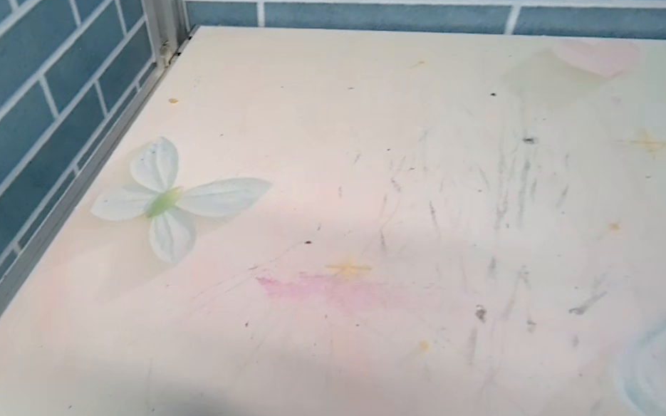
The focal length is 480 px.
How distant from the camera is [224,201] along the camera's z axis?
1.016 ft

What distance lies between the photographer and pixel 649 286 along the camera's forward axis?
28.5 cm

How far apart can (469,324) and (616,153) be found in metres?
0.157

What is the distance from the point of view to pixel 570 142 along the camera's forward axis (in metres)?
0.358

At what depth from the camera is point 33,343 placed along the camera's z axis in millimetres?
226

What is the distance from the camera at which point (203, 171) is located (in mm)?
328

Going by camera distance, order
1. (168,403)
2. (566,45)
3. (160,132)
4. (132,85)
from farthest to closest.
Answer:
(132,85) → (566,45) → (160,132) → (168,403)

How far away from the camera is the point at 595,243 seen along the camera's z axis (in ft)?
0.989

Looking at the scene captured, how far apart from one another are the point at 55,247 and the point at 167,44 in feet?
0.980

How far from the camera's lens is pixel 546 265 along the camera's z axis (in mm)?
289

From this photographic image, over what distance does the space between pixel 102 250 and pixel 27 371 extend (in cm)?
8.3

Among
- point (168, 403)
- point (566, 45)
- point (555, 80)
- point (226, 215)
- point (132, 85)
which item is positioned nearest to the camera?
point (168, 403)

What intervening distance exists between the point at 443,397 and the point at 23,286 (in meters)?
0.236

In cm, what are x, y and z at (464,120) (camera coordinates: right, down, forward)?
(8.1, -5.3, 37.1)

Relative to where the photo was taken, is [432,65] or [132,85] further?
[132,85]

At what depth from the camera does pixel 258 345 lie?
0.789 feet

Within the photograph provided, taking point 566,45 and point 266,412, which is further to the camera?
point 566,45

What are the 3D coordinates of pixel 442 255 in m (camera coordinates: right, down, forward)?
(0.054, 0.026, 0.289)

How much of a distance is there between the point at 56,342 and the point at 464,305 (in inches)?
8.51

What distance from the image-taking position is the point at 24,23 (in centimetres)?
30.5

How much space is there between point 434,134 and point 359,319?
0.151 meters

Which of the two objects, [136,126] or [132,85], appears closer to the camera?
[136,126]

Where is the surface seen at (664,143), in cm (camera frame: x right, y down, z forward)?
(18.5, -3.3, 36.0)
